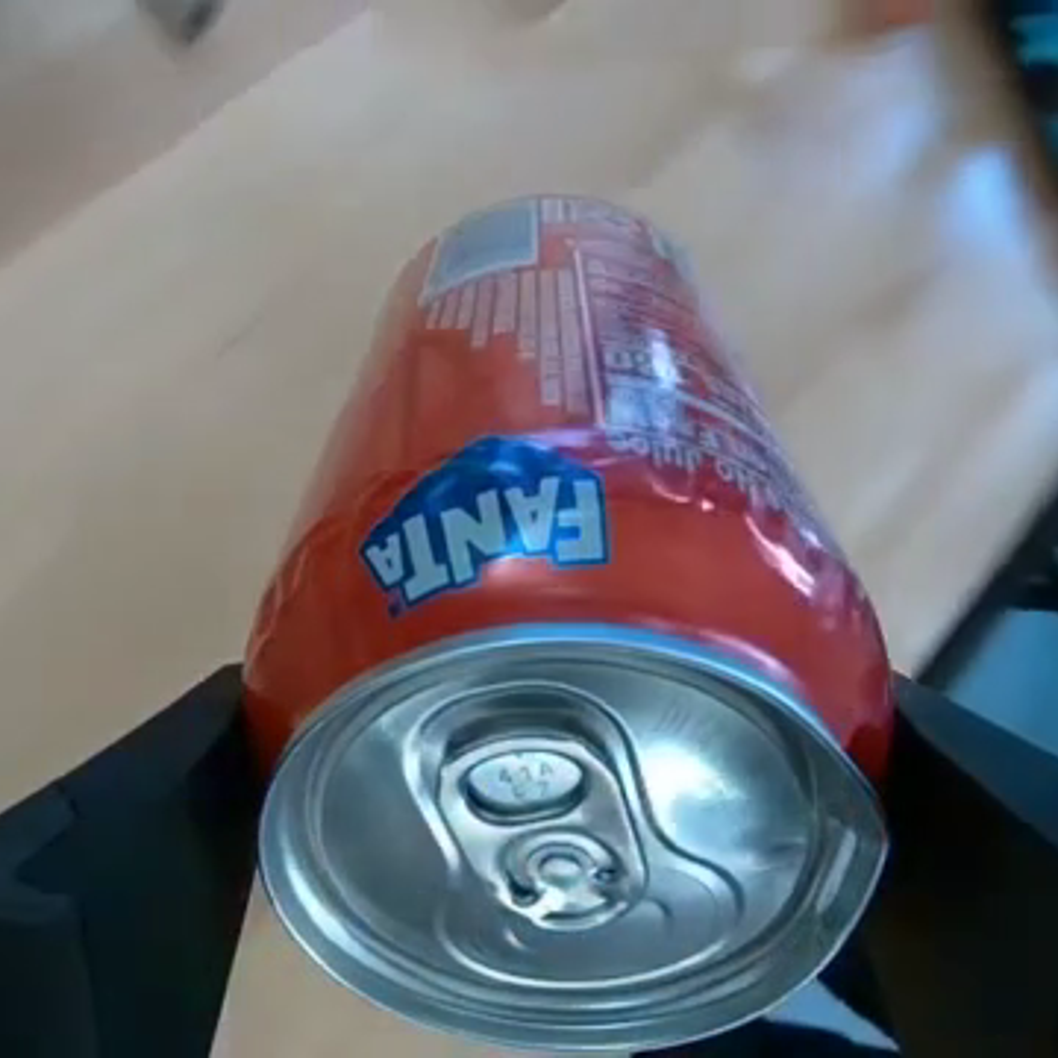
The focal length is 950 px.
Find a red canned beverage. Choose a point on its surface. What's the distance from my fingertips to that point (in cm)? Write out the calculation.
Where the fingertips would meet: at (513, 705), depth ≈ 11.0 cm
Red canned beverage: at (571, 703), depth ≈ 7.9 cm
Forward = object depth - fingertip depth = 7.9 - 11.0 = -3.1 cm
Right of the fingertips ≈ 0.2 cm
Down from the fingertips ≈ -0.5 cm
Total distance = √(forward² + right² + down²) = √((-3.1)² + 0.2² + (-0.5)²) = 3.1 cm
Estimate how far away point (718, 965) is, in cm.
8.8
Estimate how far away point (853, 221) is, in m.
0.537
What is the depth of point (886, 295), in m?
0.550
